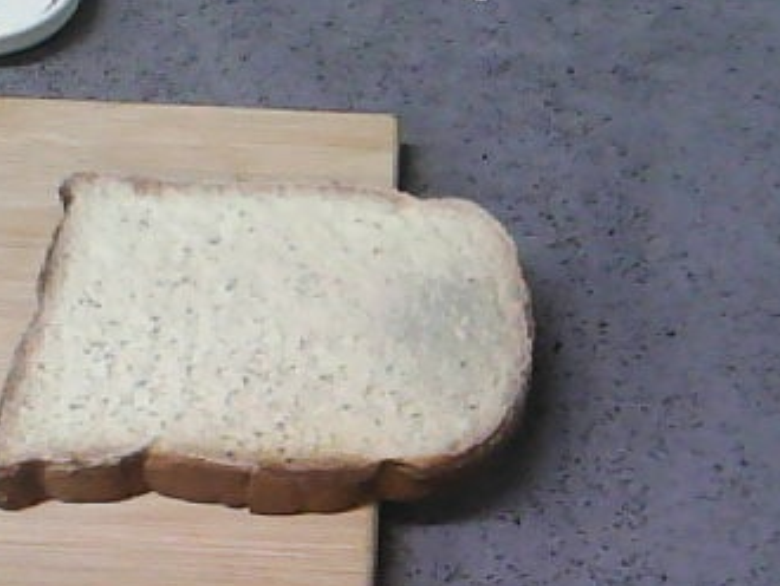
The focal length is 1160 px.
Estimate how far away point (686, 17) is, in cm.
45.6
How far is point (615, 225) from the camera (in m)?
0.385
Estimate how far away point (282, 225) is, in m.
0.340
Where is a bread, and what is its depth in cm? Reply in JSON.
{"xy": [270, 348], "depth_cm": 31.3}
